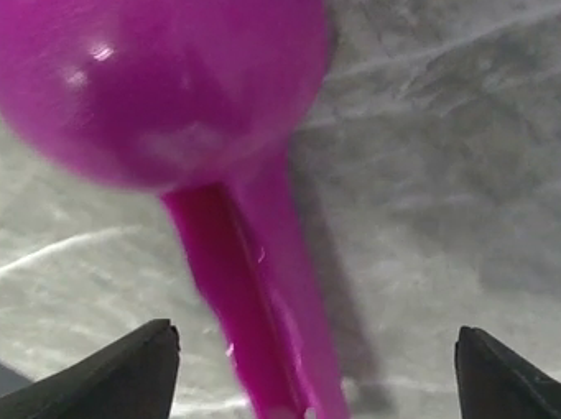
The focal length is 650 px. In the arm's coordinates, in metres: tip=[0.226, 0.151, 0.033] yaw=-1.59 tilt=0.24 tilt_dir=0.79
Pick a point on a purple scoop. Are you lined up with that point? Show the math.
Purple scoop: pixel (140, 10)
Where the gripper would land: (325, 307)
Gap right in the picture ≈ -0.019 m
Gap up in the picture ≈ 0.080 m
Picture right, in the arm's axes = (cos(yaw), sin(yaw)) = (cos(-1.59), sin(-1.59)) = (-0.019, -1.000)
Picture up, in the arm's axes = (-sin(yaw), cos(yaw)) = (1.000, -0.019)
Move = gap right × picture right + gap up × picture up = -0.019 × (-0.019, -1.000) + 0.080 × (1.000, -0.019) = (0.080, 0.017) m
New position = tip + move = (0.226, 0.151) + (0.080, 0.017) = (0.306, 0.168) m
Distance to move = √(0.080² + 0.017²) = 0.082 m
Lined up (within 0.02 m)? 0.082 ≥ 0.02, so no
